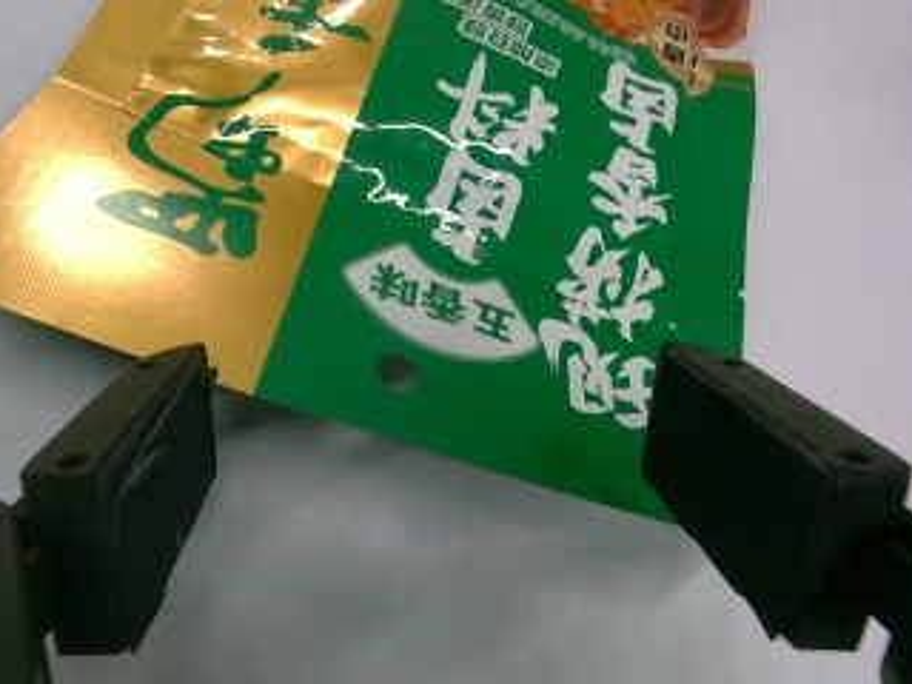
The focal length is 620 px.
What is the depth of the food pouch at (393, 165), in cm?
14.2
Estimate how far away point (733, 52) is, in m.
0.18
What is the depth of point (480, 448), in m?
0.11
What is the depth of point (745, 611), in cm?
13.8
